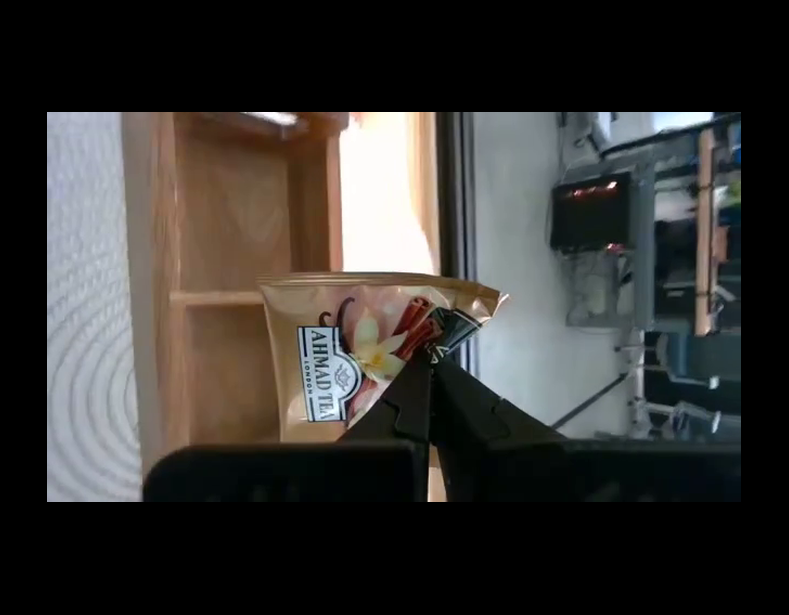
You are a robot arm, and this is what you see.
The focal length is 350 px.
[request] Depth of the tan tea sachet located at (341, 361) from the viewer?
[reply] 10.6 cm
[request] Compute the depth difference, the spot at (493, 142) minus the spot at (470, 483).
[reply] 178.5 cm
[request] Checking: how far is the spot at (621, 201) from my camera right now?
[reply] 211.7 cm
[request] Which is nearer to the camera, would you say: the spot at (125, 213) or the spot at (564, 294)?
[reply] the spot at (125, 213)
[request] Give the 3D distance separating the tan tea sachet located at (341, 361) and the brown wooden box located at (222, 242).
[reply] 10.7 cm
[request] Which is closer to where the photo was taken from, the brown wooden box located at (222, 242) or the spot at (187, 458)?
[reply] the spot at (187, 458)
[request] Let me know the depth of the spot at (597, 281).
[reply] 248.4 cm
